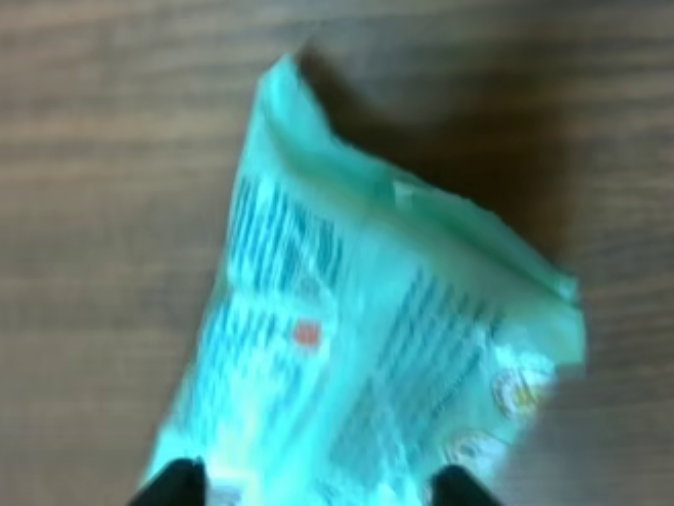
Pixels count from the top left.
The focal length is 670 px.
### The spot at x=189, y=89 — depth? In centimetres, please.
14.3 cm

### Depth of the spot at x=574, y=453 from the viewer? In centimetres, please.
16.4 cm

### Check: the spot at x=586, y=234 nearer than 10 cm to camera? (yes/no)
No

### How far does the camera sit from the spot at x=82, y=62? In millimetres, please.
144 mm

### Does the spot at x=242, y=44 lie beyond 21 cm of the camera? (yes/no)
No

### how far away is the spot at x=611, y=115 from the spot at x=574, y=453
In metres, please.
0.083 m

